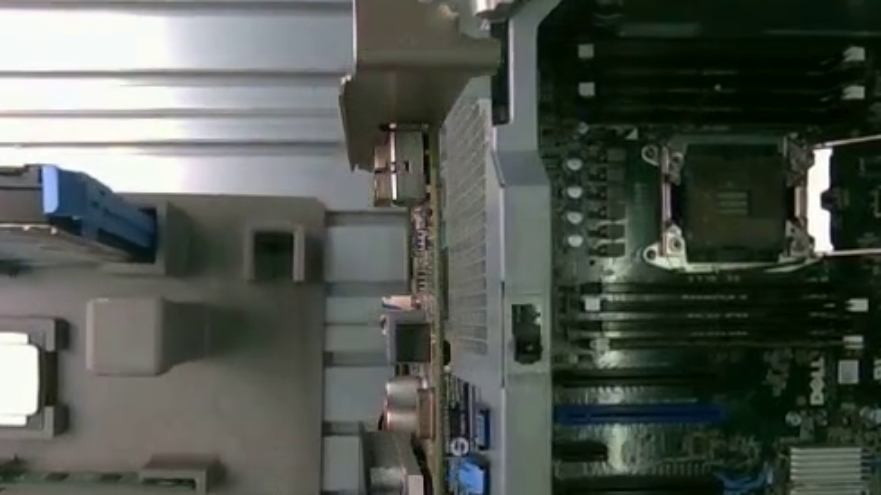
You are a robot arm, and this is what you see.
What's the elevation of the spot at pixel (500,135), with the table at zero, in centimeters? 15.1 cm
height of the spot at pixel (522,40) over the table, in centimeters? 15.1 cm
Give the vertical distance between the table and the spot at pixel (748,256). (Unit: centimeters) 1.5 cm
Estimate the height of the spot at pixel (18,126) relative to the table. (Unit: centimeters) 0.0 cm
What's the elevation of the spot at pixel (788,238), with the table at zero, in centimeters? 1.7 cm
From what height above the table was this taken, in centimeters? 40.2 cm
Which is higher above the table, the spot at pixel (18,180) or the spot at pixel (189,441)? the spot at pixel (18,180)
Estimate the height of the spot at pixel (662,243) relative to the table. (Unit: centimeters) 1.8 cm
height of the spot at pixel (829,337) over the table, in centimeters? 1.6 cm
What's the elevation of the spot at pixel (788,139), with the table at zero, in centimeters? 1.6 cm
